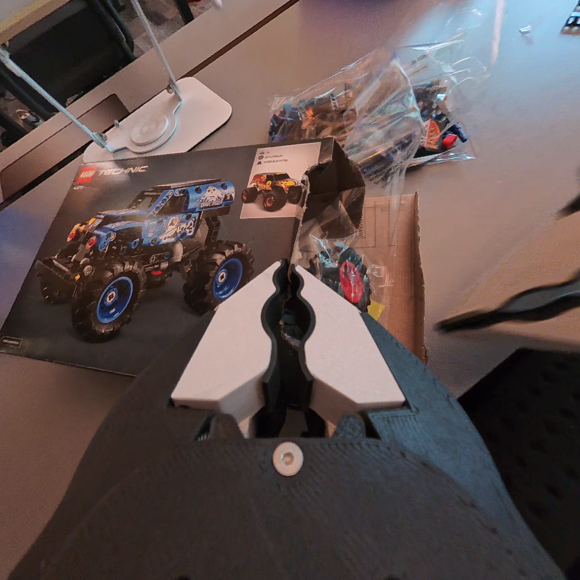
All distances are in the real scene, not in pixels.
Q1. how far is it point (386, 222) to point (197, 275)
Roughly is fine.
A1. Roughly 0.18 m

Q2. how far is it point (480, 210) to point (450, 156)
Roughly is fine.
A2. Roughly 0.07 m

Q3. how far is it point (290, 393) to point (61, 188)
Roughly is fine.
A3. Roughly 0.49 m

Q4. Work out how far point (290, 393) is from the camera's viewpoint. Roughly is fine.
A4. Roughly 0.14 m

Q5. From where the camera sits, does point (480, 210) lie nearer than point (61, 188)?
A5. Yes

